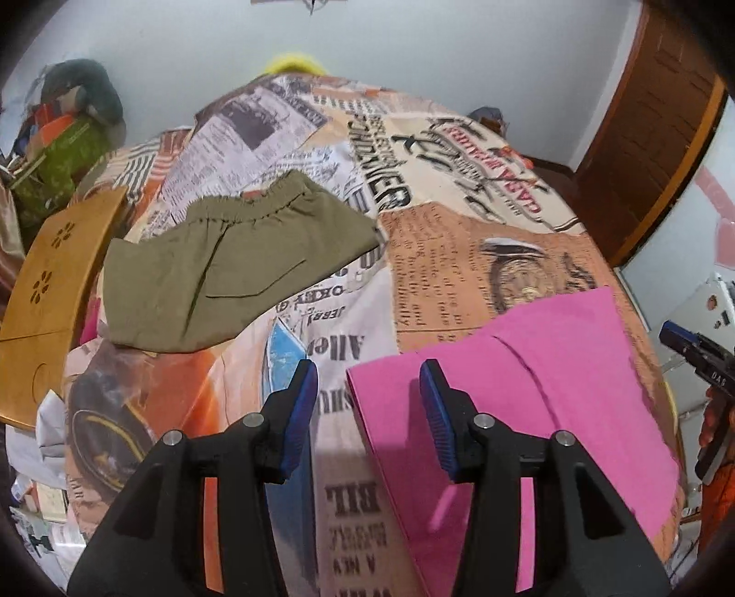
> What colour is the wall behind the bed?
Pale bluish grey
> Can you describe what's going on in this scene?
Two pieces of clothing are laid out on a bed covered with a newspaper-print sheet, in a room with pale walls. Dark gripper fingers reach in from the bottom, and another gripper-like tool shows at the right edge. Assorted belongings are piled up on the left side of the room.
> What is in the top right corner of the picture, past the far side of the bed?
A brown door
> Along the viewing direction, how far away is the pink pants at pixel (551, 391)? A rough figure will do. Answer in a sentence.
That's 133 mm.
